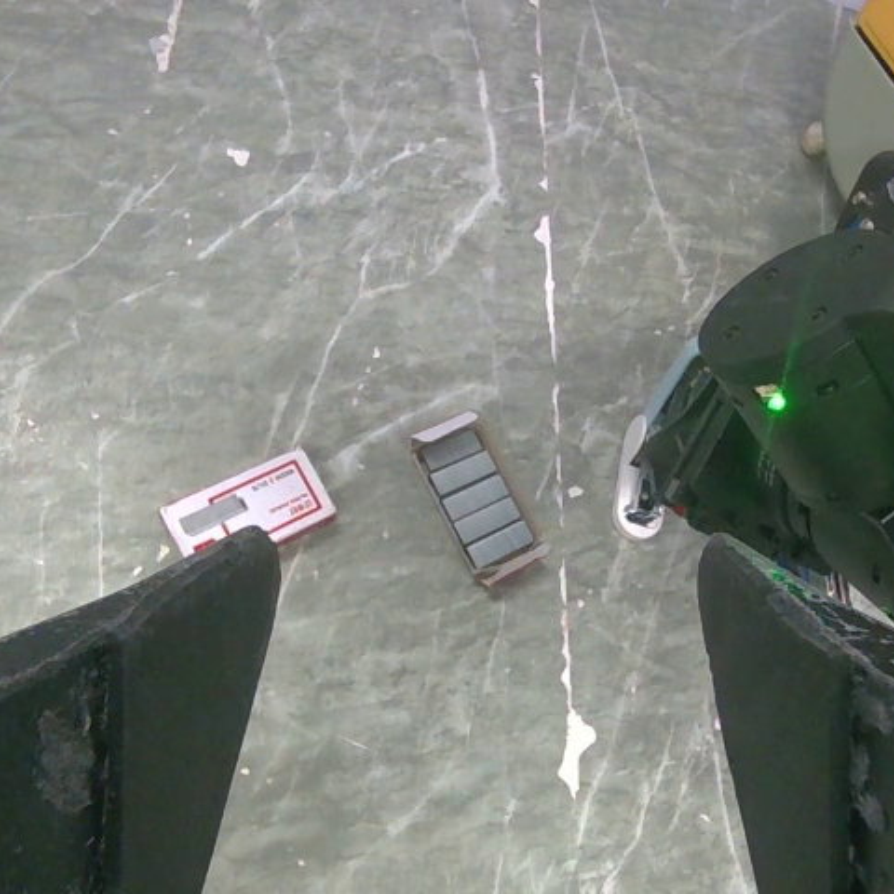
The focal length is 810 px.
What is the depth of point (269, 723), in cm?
34.9
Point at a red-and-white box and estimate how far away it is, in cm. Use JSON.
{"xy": [270, 498], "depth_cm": 36.6}
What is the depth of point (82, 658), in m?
0.085
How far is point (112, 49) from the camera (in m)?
0.437
